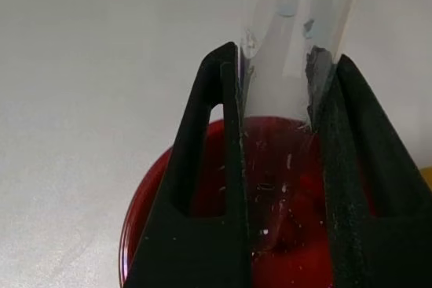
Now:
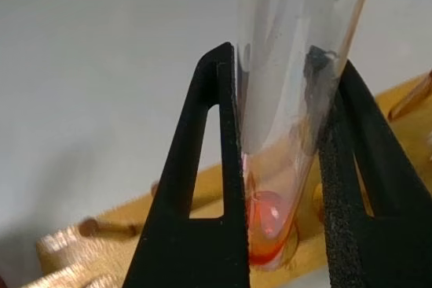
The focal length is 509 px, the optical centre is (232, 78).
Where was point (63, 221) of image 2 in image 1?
hidden
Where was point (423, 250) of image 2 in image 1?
on the gripper
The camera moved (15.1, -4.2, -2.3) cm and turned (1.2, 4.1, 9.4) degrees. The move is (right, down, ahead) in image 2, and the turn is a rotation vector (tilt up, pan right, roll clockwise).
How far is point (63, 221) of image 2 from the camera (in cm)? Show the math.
Same point in image 1: hidden, so can't triangulate
Depth ≈ 26.4 cm
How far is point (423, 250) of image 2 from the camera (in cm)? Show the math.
Same point in image 1: it moves with the camera, so can't triangulate
Depth ≈ 7.4 cm
